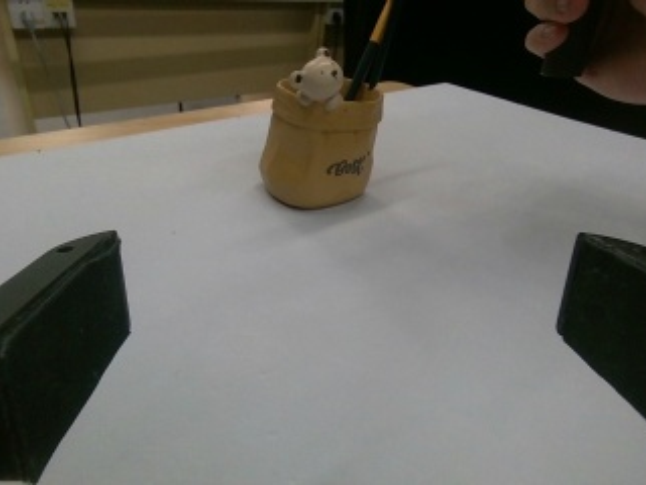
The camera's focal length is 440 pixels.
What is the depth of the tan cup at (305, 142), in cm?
31.7
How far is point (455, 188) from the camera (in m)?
0.369
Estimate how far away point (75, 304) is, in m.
0.073
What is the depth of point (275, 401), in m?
0.180
